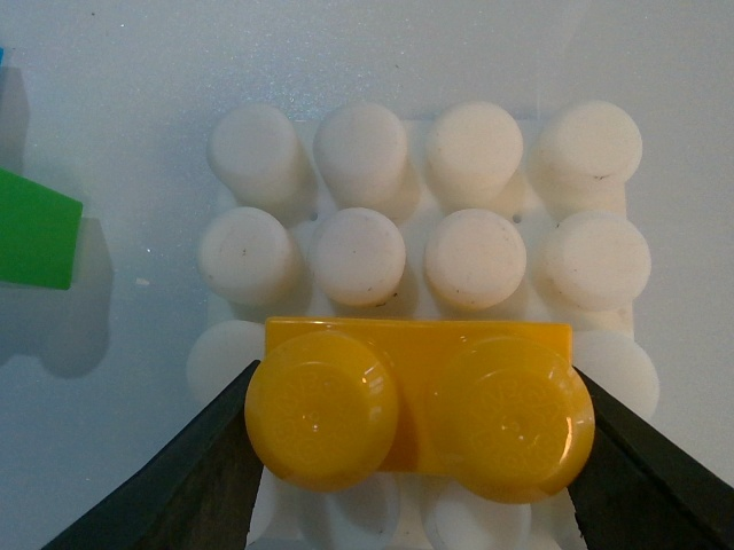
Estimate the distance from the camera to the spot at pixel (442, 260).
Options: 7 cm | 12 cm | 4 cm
12 cm
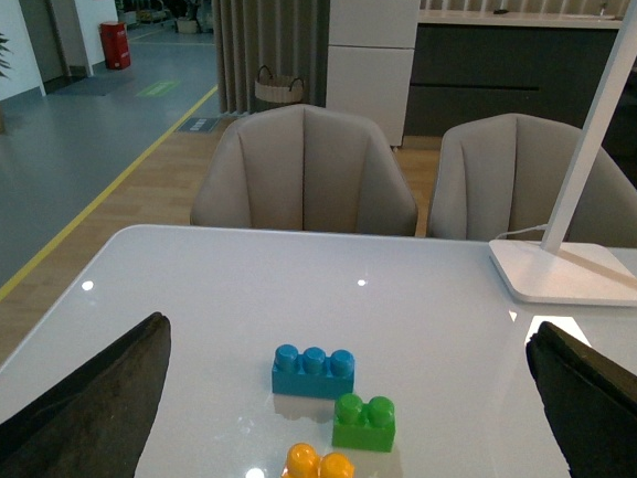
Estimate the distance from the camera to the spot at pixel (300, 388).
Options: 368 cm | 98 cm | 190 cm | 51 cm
51 cm
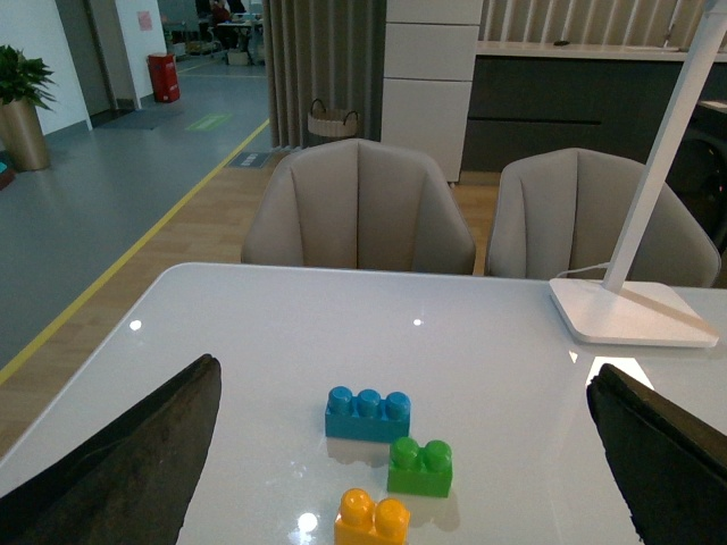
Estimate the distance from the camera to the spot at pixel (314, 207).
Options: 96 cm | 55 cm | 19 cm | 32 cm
96 cm
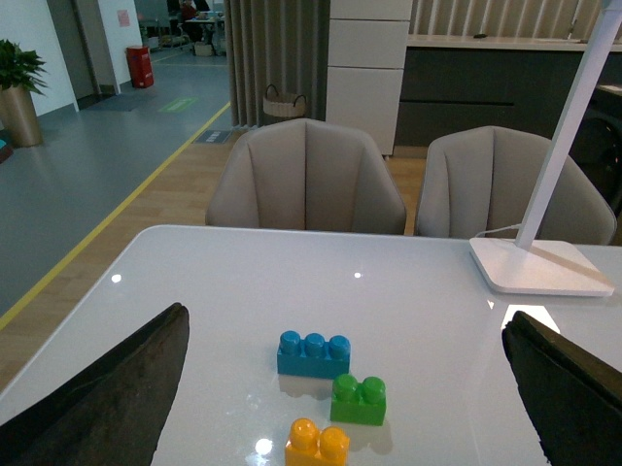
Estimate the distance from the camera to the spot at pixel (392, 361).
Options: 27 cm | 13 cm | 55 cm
55 cm
